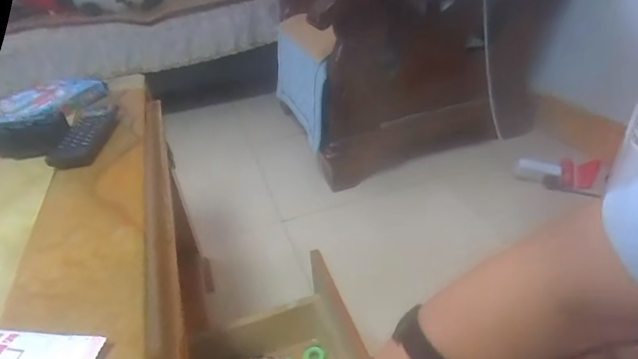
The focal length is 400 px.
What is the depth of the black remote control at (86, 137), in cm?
50.4
